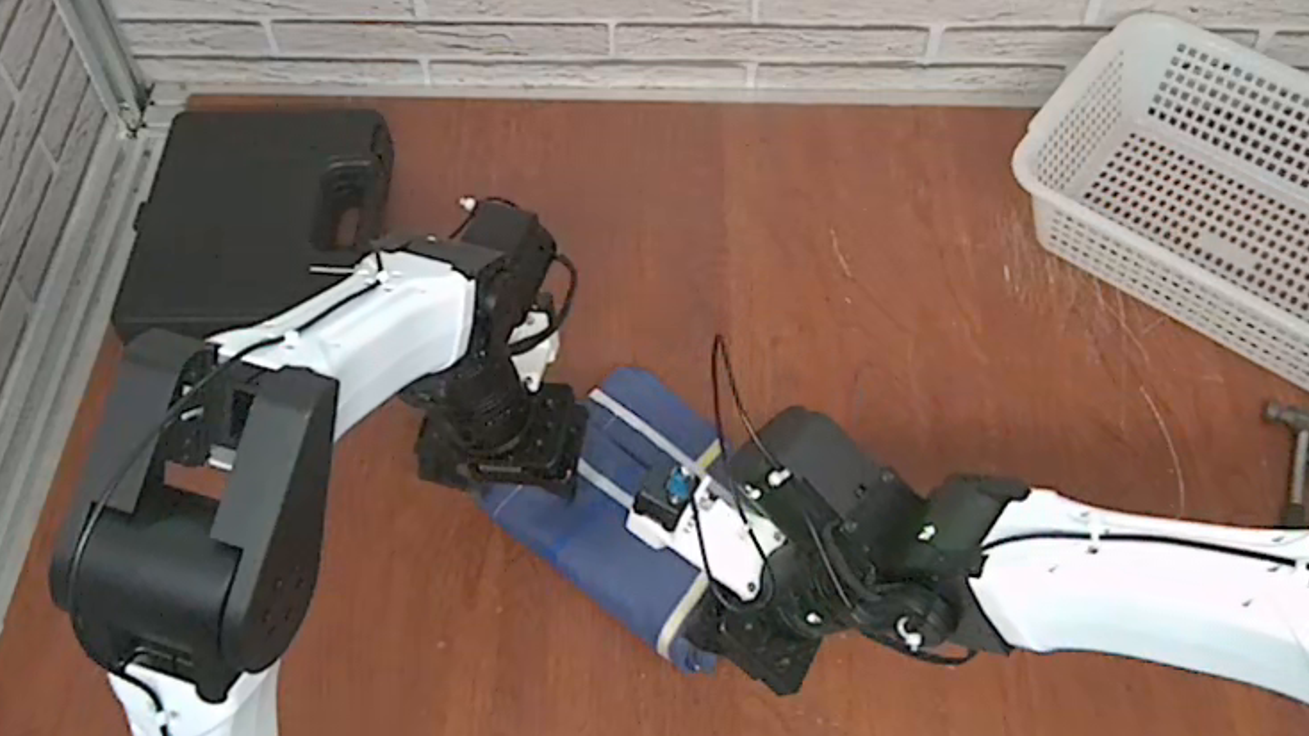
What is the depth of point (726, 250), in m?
1.120
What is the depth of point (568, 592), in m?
0.916
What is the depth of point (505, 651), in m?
0.897
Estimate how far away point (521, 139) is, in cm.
120.7
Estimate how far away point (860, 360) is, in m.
1.047
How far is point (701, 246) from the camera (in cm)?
112.1
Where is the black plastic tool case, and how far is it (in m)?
(241, 204), 1.071 m
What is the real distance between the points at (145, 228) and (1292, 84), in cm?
97.9
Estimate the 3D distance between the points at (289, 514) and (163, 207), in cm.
62.5
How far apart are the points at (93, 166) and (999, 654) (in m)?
0.968
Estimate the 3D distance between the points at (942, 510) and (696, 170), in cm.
56.5
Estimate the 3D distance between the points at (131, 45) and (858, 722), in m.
0.890
